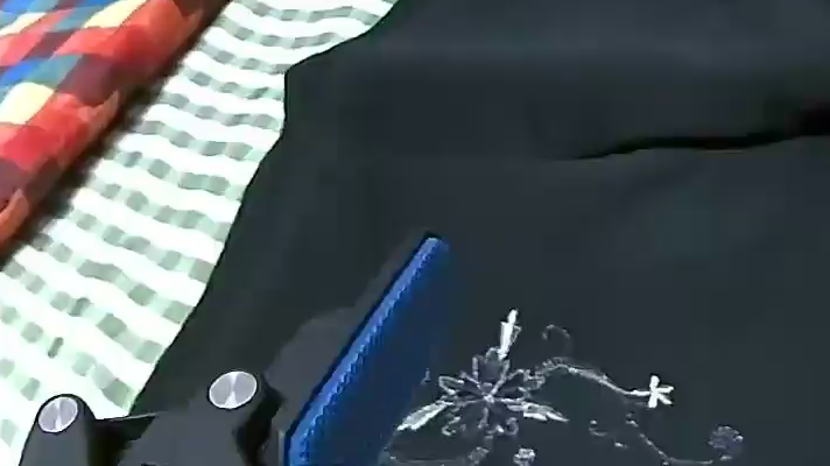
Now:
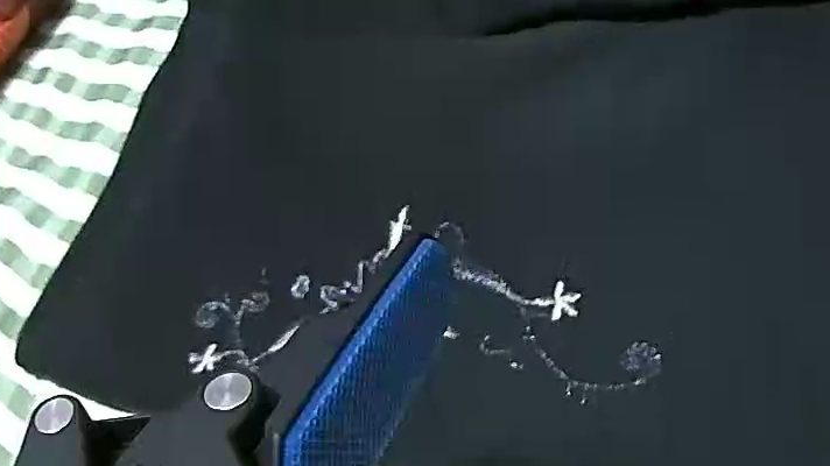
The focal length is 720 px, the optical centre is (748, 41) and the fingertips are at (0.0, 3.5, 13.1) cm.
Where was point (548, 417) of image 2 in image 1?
out of view
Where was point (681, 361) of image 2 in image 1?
[758, 439]
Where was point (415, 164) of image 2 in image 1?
[516, 270]
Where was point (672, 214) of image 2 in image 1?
[748, 319]
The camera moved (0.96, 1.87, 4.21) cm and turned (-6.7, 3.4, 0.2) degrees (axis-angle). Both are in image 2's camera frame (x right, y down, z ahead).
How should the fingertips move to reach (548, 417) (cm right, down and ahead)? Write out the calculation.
Match in image 1: out of view, so can't triangulate
Depth ~ 17.0 cm
Right of the camera ~ -5.4 cm
Down from the camera ~ 10.2 cm
Offset = (right, down, depth) - fingertips = (-5.4, 10.2, 17.0) - (0.0, 3.5, 13.1) = (-5.4, 6.7, 3.9) cm
Between the fingers? no
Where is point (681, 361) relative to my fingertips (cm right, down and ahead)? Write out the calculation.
Match in image 1: (758, 439)
Lens distortion: too large to triangulate
Depth ~ 18.5 cm
Right of the camera ~ -1.9 cm
Down from the camera ~ 8.9 cm
Offset = (right, down, depth) - fingertips = (-1.9, 8.9, 18.5) - (0.0, 3.5, 13.1) = (-1.9, 5.4, 5.4) cm
Between the fingers? no
